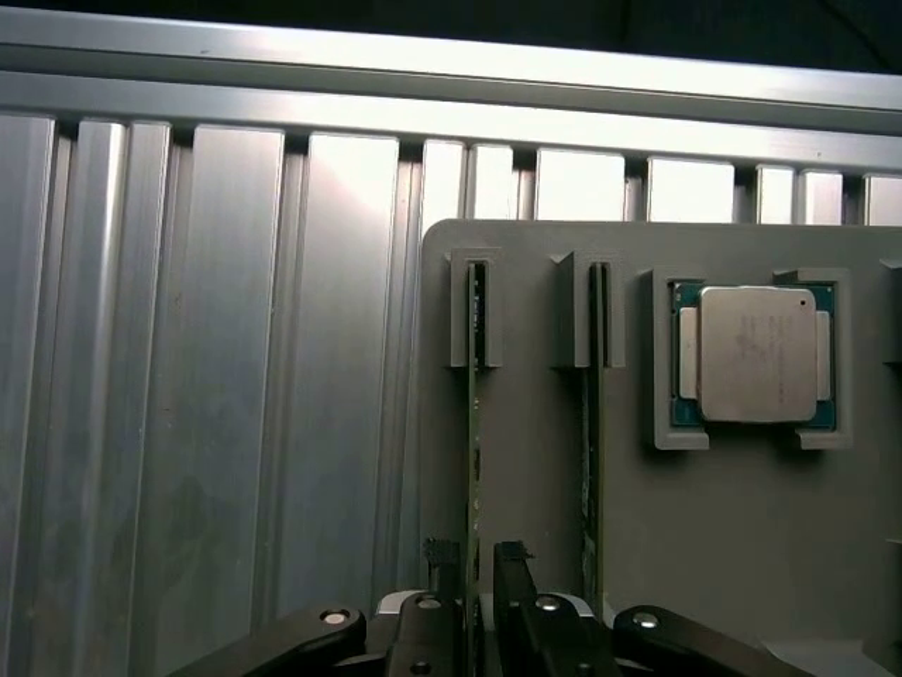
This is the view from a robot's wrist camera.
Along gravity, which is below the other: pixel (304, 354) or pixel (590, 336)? pixel (304, 354)
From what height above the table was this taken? 191 mm
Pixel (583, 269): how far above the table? 29 mm
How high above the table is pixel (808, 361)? 22 mm
